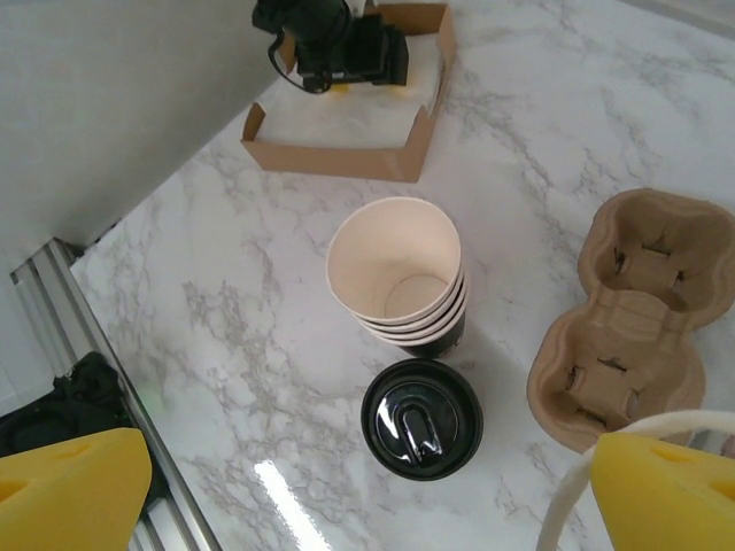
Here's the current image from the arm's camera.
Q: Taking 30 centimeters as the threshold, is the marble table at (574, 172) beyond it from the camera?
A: yep
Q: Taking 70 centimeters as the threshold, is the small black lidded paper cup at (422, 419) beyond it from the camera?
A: nope
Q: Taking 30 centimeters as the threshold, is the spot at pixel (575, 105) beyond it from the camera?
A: yep
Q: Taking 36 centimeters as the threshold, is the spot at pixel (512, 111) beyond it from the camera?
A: yep
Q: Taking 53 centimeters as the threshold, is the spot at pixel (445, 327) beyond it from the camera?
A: nope
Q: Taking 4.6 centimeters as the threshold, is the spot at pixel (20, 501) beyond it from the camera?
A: yep
